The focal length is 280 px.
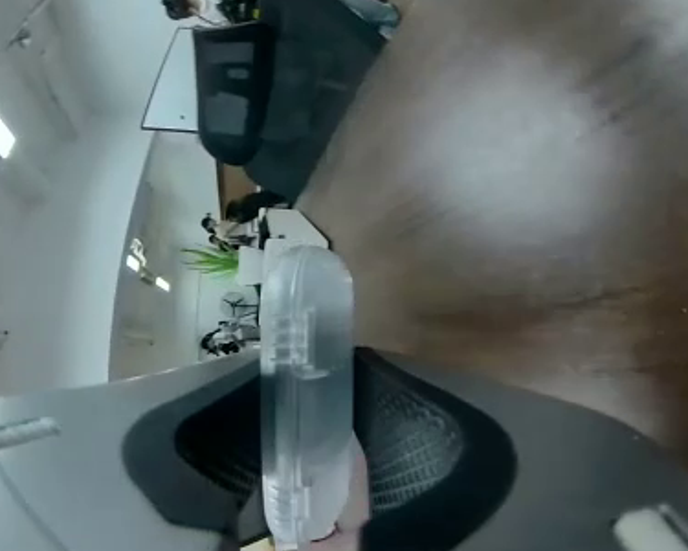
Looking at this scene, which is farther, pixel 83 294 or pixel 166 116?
pixel 83 294

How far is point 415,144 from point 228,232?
416.9cm

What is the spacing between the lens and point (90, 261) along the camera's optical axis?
2.182 m

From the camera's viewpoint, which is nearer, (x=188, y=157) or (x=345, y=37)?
(x=345, y=37)

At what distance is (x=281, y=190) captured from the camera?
0.630 metres

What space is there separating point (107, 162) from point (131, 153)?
11.80 inches

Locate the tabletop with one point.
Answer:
(621,162)

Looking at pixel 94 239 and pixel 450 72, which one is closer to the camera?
pixel 450 72

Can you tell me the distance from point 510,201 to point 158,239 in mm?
5892

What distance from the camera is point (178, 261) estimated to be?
16.861ft

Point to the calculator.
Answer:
(299,379)

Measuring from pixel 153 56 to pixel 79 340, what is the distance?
2906 millimetres

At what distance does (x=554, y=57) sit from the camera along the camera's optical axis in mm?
86

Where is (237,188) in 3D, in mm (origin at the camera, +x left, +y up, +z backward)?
(1922, 1527, -4590)

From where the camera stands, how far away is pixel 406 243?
8.32 inches

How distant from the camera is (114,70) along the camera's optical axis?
73.27 inches

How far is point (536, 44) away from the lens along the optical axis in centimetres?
9.1

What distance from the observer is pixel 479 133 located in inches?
5.37

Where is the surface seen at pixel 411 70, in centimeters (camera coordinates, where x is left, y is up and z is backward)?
(-5.7, 16.0, -18.1)
